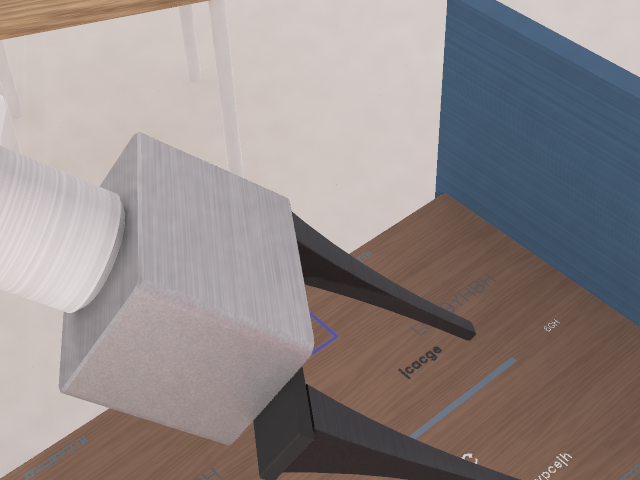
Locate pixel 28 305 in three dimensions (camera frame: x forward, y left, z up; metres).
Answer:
(1.859, 0.503, -0.113)

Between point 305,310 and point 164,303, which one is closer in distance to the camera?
point 164,303

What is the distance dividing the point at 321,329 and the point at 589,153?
24.6cm

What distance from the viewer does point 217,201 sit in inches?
14.40

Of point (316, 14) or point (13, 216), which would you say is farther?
point (316, 14)

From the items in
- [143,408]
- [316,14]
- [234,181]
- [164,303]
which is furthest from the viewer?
[316,14]

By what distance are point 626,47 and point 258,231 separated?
2138 millimetres

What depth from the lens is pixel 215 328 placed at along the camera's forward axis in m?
0.326

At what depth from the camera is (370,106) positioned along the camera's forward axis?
2.226 meters

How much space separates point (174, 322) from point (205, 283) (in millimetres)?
16

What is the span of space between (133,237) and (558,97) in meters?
0.524

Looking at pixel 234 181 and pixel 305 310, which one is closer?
pixel 305 310

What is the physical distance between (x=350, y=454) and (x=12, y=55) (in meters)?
2.210

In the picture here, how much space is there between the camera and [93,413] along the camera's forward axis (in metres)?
1.692

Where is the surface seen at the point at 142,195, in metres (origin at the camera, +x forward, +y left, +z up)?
(0.342, 0.056, 0.014)

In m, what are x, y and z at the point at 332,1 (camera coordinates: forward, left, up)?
(2.512, -0.029, 0.556)

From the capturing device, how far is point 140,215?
0.335m

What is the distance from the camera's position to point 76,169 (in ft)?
6.927

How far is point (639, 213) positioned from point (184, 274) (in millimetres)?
533

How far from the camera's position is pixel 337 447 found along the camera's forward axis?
347mm

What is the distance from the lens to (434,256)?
0.905 m

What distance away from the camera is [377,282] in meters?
0.437

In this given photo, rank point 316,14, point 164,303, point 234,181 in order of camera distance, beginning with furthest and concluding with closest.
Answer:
point 316,14 → point 234,181 → point 164,303
